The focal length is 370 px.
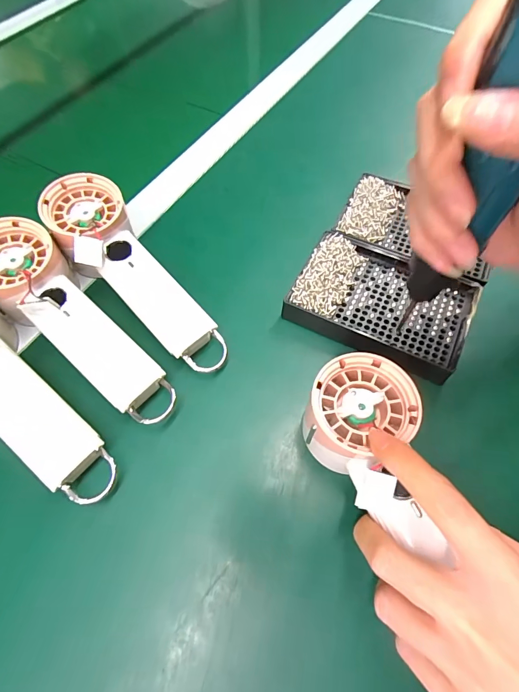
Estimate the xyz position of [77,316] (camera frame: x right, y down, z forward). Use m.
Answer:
(-0.134, -0.022, 0.273)

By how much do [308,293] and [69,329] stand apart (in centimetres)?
18.2

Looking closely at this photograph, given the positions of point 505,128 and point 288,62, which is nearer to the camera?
point 505,128

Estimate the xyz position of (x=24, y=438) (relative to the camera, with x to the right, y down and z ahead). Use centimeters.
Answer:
(-15.2, 6.0, 23.8)

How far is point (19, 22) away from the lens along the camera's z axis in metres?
0.60

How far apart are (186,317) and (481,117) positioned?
8.51 inches

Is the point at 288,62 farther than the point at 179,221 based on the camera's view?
Yes

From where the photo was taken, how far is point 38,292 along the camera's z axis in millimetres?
268

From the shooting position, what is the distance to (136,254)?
29.8 cm

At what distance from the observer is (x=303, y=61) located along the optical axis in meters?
0.54

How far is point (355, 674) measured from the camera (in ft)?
1.60

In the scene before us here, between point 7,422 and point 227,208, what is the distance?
28.0 centimetres

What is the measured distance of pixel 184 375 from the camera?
0.28 metres

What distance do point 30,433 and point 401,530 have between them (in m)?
0.23

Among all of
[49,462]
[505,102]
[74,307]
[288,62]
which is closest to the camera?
[505,102]

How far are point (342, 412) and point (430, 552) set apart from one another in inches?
3.26

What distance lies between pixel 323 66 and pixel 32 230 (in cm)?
46.3

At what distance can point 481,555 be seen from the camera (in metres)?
0.15

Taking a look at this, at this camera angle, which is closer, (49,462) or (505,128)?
(505,128)

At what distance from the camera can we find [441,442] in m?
0.26

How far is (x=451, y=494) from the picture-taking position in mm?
165

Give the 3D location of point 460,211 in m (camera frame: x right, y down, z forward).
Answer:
(0.086, -0.057, 0.158)

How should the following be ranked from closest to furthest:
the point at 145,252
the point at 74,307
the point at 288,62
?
the point at 74,307
the point at 145,252
the point at 288,62
